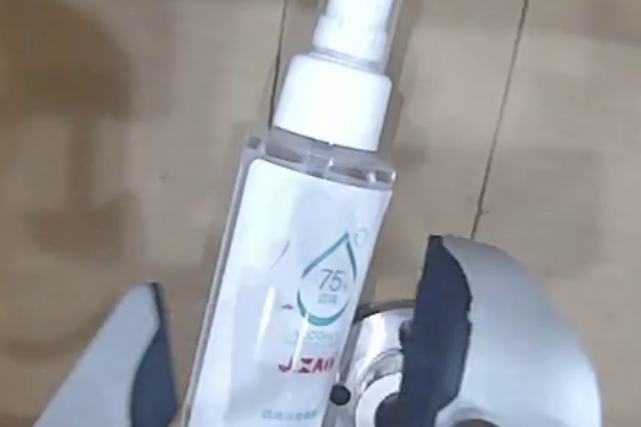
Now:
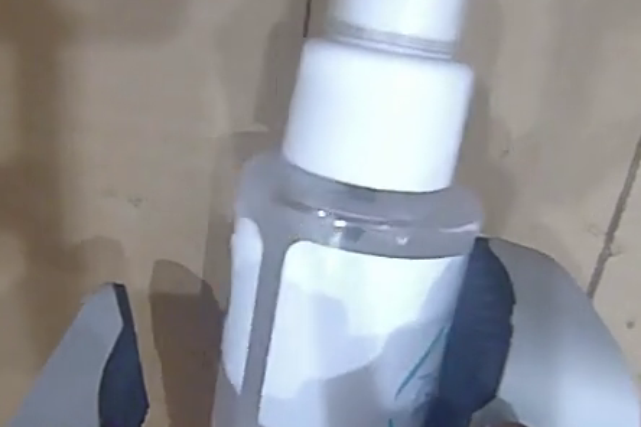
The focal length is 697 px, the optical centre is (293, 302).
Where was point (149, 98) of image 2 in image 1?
[179, 110]
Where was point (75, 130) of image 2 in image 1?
[129, 131]
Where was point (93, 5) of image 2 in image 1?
[146, 50]
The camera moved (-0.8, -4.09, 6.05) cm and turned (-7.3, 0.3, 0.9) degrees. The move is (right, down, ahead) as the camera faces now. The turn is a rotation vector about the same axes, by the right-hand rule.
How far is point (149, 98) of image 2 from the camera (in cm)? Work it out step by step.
Match in image 1: (179, 110)
Lens distortion: small
With the camera's turn undone = (179, 110) rotated by (7.3, -0.3, -0.9) degrees = (166, 12)
Parallax in y = 12 - 98 = -86 px
Pixels from centre = 12 - 302 = -290 px
Depth = (focal length × move down - pixels from centre × move ahead) / parallax = (697 × (-4.09) - (-290) × 6.05) / (-86) = (-2850.73 - (-1754.5)) / (-86) = -1096.23 / (-86) = 12.7 cm
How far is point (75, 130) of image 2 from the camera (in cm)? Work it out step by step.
Match in image 1: (129, 131)
Lens distortion: small
With the camera's turn undone = (129, 131) rotated by (7.3, -0.3, -0.9) degrees = (115, 36)
Parallax in y = 36 - 130 = -94 px
Pixels from centre = 36 - 302 = -266 px
Depth = (focal length × move down - pixels from centre × move ahead) / parallax = (697 × (-4.09) - (-266) × 6.05) / (-94) = (-2850.73 - (-1609.3)) / (-94) = -1241.43 / (-94) = 13.2 cm
